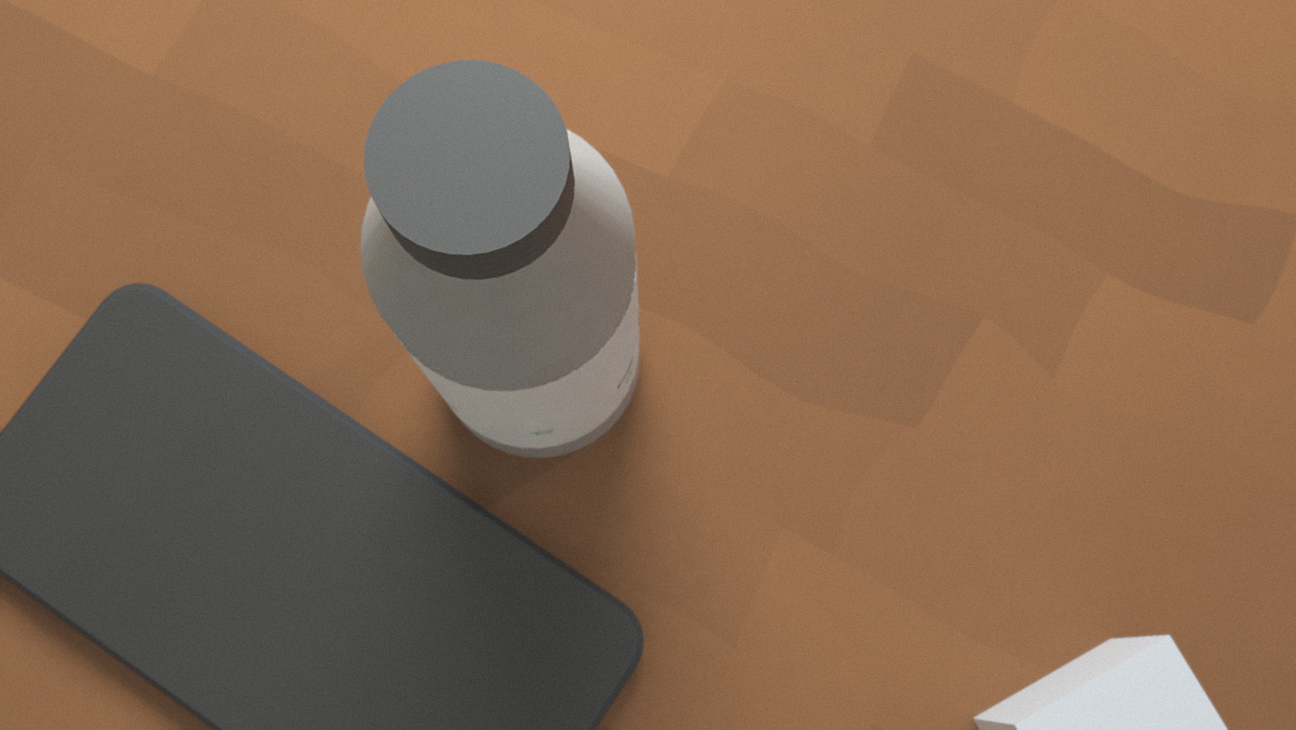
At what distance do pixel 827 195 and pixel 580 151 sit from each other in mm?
122

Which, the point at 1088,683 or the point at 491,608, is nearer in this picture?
the point at 1088,683

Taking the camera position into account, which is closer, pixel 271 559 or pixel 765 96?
pixel 271 559

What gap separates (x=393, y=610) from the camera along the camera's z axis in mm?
312

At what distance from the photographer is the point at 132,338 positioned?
0.326m

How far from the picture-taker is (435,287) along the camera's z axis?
0.717 feet

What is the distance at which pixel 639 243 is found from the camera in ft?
1.112

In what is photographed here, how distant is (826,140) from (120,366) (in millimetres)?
178

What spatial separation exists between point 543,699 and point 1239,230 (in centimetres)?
20.2

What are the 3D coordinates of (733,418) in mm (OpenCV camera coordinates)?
(20, 13, 329)

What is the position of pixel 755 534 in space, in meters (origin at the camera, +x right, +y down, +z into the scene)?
(0.025, 0.040, 0.323)

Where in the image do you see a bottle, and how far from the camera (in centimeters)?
[503, 258], 20.2 centimeters

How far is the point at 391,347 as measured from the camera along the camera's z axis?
0.333m

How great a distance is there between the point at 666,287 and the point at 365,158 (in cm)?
14.3

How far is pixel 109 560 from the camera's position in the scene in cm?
31.4

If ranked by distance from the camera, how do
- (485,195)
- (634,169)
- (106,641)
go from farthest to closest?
1. (634,169)
2. (106,641)
3. (485,195)

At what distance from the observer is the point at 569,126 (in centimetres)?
34.5

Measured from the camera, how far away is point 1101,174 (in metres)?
0.342
